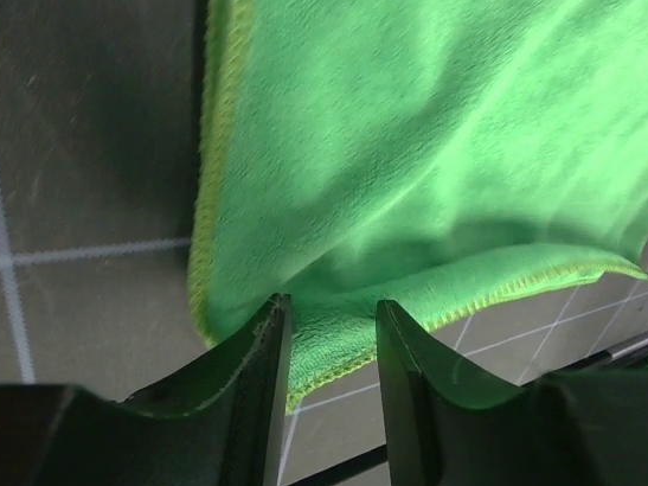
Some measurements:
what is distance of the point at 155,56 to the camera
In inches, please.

4.4 in

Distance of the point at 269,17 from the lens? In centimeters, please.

10.9 cm

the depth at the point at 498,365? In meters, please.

0.326 m

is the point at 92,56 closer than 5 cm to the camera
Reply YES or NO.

NO

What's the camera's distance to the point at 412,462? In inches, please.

3.0 in

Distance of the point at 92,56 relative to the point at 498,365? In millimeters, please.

311 mm

